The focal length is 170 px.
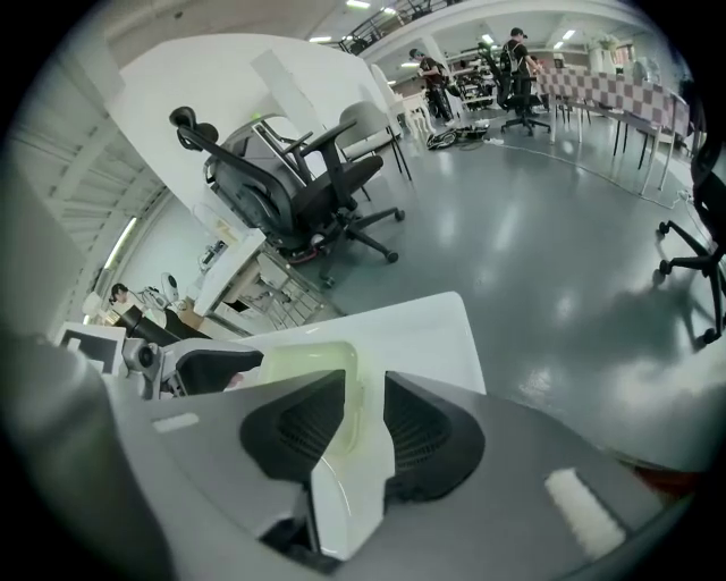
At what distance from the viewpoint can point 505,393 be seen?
1.194 feet

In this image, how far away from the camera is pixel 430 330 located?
125 mm

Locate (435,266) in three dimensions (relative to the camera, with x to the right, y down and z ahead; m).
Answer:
(0.314, -0.094, 0.734)

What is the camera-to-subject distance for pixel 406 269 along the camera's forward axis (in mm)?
792

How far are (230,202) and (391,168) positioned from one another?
1746 mm

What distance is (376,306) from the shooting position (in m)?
0.75

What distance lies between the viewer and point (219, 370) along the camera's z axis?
0.14 meters

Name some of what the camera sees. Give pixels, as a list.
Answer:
- soap dish [312, 361]

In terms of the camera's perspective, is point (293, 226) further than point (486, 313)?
Yes

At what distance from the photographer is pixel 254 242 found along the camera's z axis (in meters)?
0.67

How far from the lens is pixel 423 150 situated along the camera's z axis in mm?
1823

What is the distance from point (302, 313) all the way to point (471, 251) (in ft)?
3.53

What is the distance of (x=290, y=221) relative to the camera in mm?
632

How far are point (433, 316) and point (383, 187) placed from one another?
1.72m

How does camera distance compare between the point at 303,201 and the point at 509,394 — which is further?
the point at 303,201

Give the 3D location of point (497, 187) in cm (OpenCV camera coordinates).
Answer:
(84.6, -63.6, 83.8)

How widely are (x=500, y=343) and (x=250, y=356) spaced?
2.105ft

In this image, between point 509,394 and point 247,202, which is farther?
point 247,202
